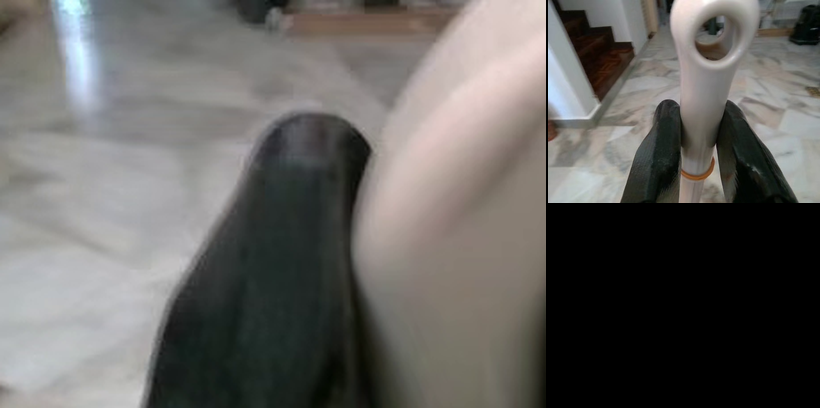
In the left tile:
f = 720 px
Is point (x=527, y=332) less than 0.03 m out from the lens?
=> No
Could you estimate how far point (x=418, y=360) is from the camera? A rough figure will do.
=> About 0.07 m
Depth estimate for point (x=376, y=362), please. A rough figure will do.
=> About 0.07 m
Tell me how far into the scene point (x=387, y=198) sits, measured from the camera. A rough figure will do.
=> About 0.06 m
